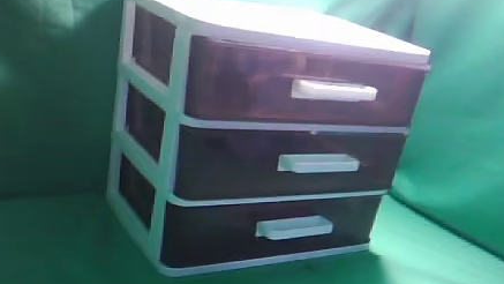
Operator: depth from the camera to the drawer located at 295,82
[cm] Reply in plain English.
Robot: The distance from the camera to the drawer located at 295,82 is 64.0 cm.
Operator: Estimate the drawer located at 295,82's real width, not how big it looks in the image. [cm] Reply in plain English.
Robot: The real width of the drawer located at 295,82 is roughly 7.9 cm.
